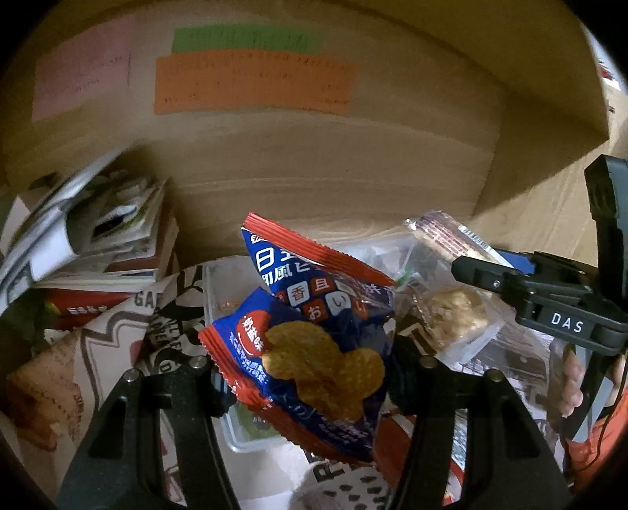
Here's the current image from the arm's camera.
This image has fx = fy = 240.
How do the point at (x=452, y=291) and the point at (x=466, y=211) compare, which is closer to the camera?
Answer: the point at (x=452, y=291)
How far into the scene is the point at (x=174, y=114), counting from the camera (cm)?
Answer: 17.7 centimeters
does the point at (x=478, y=164) exceed 60 centimeters in distance from the camera
Answer: no
From this vantage point, how far off is the point at (x=313, y=345) (cm)?
Answer: 7.6 centimeters
Guess how far the point at (x=503, y=359) is from the lens. Measure in cm.
Answer: 22.2 centimeters
Give the depth of the point at (x=177, y=172) relative to the camera. Measure in cm.
Answer: 21.5 centimeters
